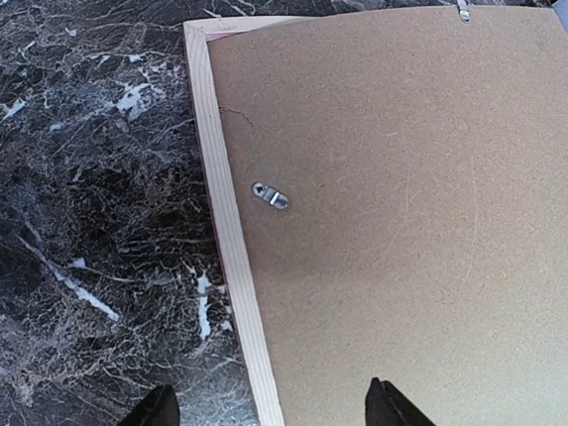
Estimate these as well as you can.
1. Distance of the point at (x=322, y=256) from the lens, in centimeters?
Approx. 20.2 cm.
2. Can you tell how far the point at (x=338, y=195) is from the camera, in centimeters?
Approx. 20.5 cm.
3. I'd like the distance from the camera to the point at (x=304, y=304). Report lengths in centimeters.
Approx. 19.9 cm.
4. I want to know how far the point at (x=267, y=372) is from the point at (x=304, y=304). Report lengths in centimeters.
Approx. 4.9 cm.
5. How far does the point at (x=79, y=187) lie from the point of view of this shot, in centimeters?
Approx. 18.6 cm.
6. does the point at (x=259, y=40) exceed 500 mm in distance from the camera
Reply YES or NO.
NO.
